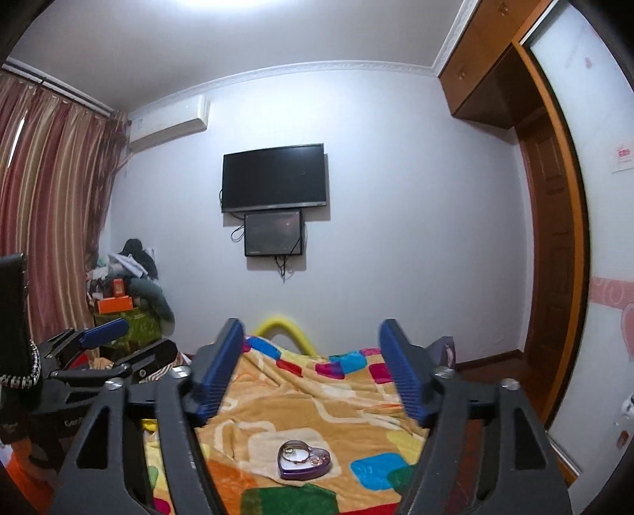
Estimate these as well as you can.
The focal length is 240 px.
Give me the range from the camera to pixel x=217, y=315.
roughly 6 feet
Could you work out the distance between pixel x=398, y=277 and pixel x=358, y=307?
roughly 1 foot
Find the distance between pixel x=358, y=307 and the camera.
roughly 5 feet
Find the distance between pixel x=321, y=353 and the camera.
roughly 5 feet
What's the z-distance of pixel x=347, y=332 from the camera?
roughly 5 feet
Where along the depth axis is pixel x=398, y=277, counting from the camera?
roughly 5 feet
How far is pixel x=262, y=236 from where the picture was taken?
roughly 5 feet
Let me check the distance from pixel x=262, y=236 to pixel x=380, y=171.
roughly 3 feet
